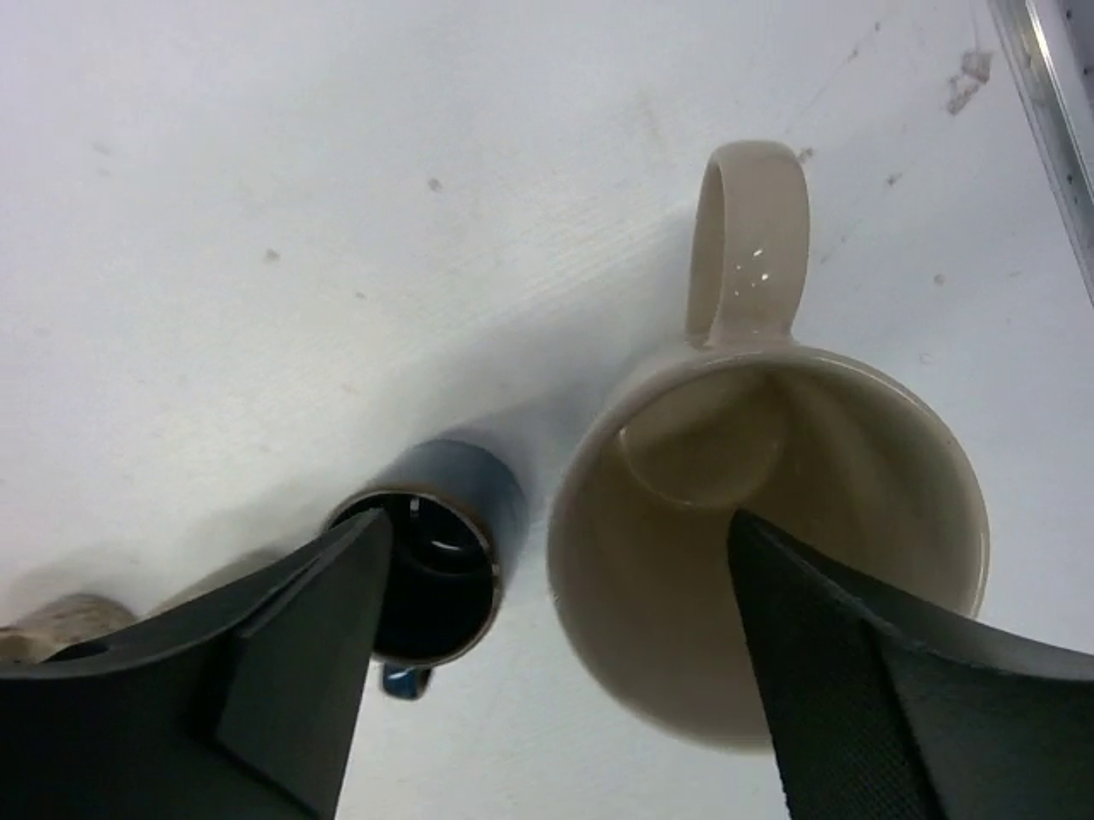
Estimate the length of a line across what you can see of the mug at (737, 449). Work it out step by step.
Real size ≈ 7.8 cm
Edges: (548, 557), (875, 371)
Size in the image = √((875 − 548)² + (557 − 371)²) = 376 px
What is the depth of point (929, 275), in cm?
25.7
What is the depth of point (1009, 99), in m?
0.24
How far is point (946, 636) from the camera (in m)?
0.07
